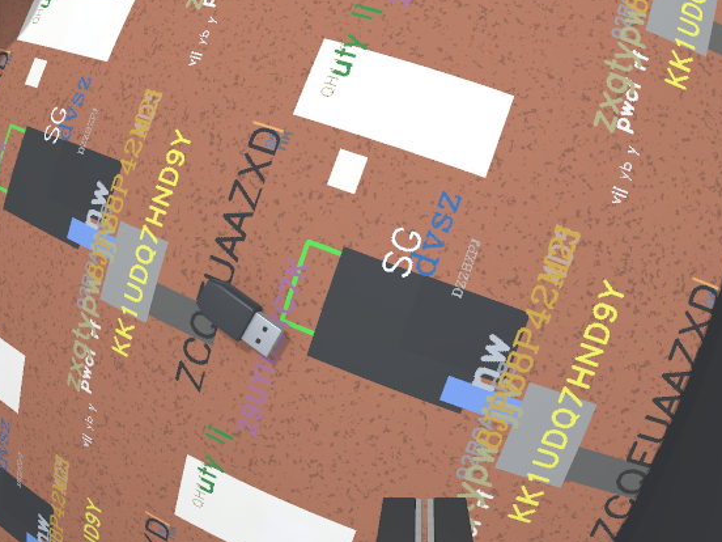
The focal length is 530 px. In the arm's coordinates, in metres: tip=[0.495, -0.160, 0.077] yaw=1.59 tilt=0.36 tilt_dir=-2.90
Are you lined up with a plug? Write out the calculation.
Plug: pixel (238, 316)
Where the gripper would land: (442, 419)
Error right in the image ≈ -0.073 m
Error up in the image ≈ 0.037 m
Image right, in the arm's axes = (cos(yaw), sin(yaw)) = (cos(1.59), sin(1.59)) = (-0.019, 1.000)
Image up, in the arm's axes = (-sin(yaw), cos(yaw)) = (-1.000, -0.019)
Move = error right × image right + error up × image up = -0.073 × (-0.019, 1.000) + 0.037 × (-1.000, -0.019) = (-0.036, -0.074) m
Target = tip + move = (0.495, -0.160) + (-0.036, -0.074) = (0.459, -0.234) m
Distance to move = √((-0.036)² + (-0.074)²) = 0.082 m
Lined up (within 0.02 m)? 0.082 ≥ 0.02, so no
